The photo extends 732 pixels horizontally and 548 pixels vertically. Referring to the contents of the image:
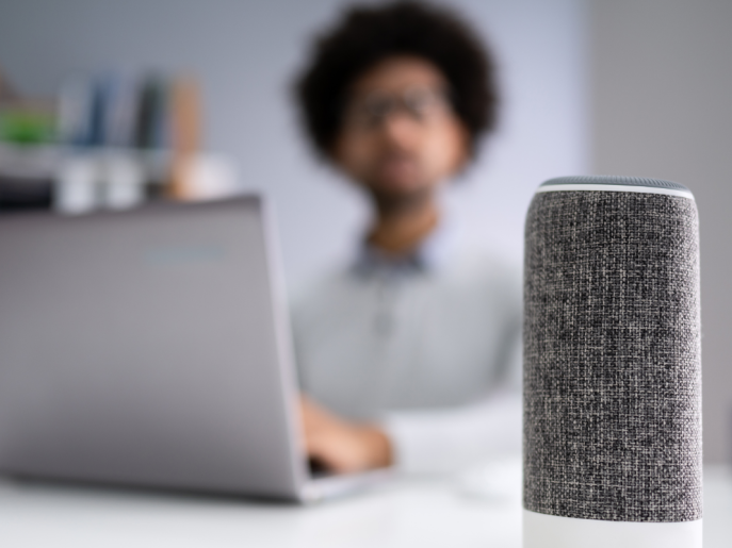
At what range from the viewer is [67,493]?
73cm

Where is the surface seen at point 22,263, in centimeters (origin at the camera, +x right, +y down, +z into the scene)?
(-29, -1, 68)

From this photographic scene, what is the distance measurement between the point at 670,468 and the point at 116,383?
0.45m

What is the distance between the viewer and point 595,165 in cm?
296

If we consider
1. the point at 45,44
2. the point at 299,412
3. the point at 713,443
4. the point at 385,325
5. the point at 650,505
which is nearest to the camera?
the point at 650,505

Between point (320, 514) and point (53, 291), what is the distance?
29 centimetres

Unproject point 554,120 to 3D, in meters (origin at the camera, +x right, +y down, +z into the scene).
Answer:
(0.75, -0.61, 3.24)

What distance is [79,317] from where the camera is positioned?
0.66 metres

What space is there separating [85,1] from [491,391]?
2.32 m

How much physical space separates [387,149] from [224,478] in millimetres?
1021

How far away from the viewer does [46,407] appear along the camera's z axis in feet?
2.32

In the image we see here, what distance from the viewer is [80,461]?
2.37 ft

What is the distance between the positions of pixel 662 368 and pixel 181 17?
9.85 ft

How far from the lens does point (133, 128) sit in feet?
8.40

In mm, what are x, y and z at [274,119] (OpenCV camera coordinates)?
(-358, -602, 3127)

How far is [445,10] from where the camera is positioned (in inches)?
74.1

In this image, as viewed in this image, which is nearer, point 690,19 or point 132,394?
point 132,394

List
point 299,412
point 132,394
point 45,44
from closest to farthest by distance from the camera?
point 132,394 → point 299,412 → point 45,44

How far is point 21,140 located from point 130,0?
32.9 inches

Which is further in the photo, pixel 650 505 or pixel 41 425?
pixel 41 425

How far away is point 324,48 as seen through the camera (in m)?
1.86

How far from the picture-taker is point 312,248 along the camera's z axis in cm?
314

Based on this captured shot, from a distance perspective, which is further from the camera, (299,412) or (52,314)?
(299,412)
